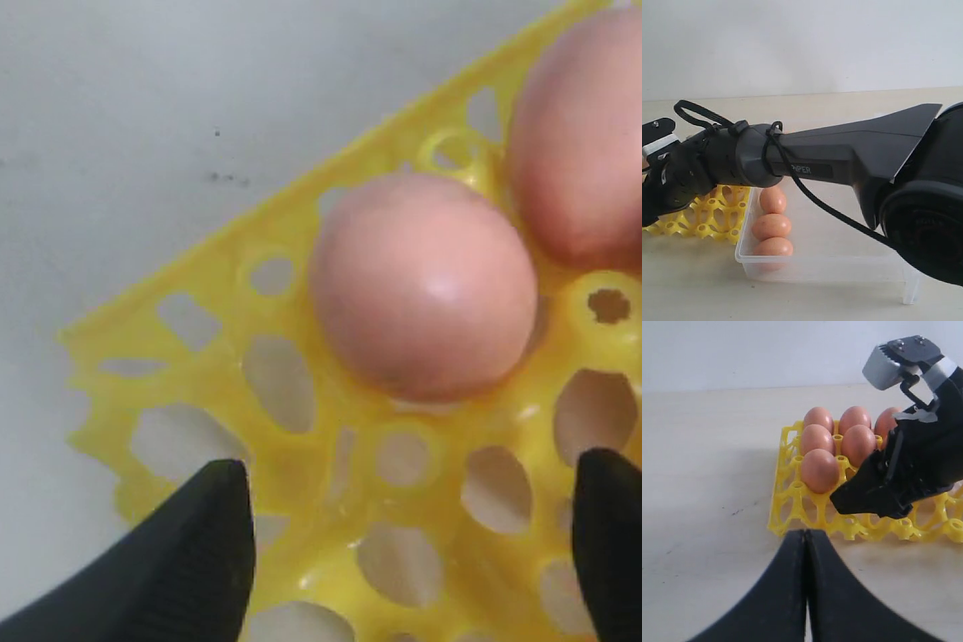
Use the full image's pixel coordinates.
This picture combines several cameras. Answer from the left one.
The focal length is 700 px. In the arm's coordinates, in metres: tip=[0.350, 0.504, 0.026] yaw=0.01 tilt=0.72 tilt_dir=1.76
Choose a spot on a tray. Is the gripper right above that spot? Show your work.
Tray: at (376, 568)
Going straight down, the gripper lands at: (435, 524)
Gap right in the image ≈ -0.013 m
Gap up in the image ≈ -0.011 m
Image right, in the arm's axes = (cos(yaw), sin(yaw)) = (cos(0.01), sin(0.01)) = (1.000, 0.010)
Image up, in the arm's axes = (-sin(yaw), cos(yaw)) = (-0.010, 1.000)
Move = gap right · image right + gap up · image up = -0.013 · (1.000, 0.010) + (-0.011) · (-0.010, 1.000) = (-0.013, -0.011) m
Target = tip + move = (0.350, 0.504) + (-0.013, -0.011) = (0.337, 0.493) m
Length of the move = √((-0.013)² + (-0.011)²) = 0.017 m
Lined up (within 0.02 m)? 0.017 < 0.02, so yes
